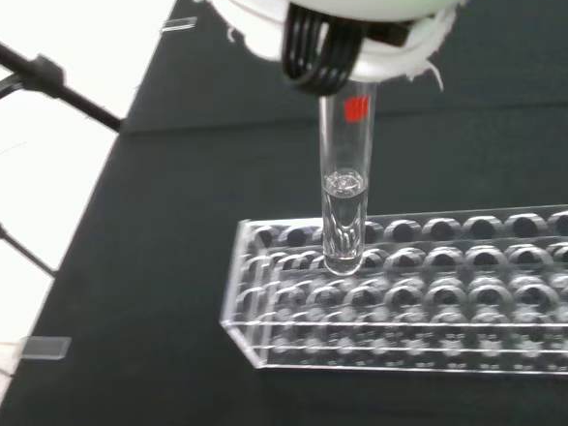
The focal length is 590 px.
(1) Can you see the rack?
Solution: Yes
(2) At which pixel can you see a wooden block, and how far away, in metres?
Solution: Wooden block not found
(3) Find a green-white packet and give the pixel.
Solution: No green-white packet visible
